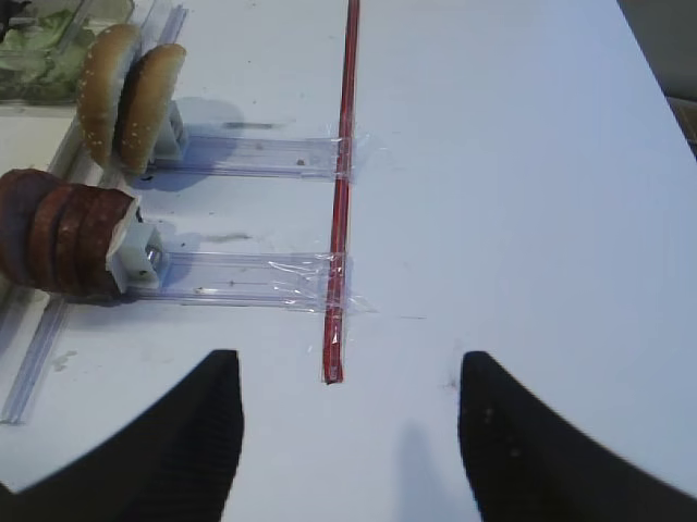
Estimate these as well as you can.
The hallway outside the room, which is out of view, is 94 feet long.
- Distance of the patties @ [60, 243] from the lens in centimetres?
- 28.3 cm
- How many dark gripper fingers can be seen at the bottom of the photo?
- There are two dark gripper fingers.
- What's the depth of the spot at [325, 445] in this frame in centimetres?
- 27.8 cm
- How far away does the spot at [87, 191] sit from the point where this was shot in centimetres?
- 30.1 cm
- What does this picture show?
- A robot gripper's two dark fingers reach over a white table that holds burger buns, brown patties, some lettuce in a container, clear plastic strips and a long red strip.
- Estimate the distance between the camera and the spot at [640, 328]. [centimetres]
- 32.2 cm
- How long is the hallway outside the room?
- 94 feet
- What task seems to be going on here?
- The robot seems to be getting ready to assemble a burger.
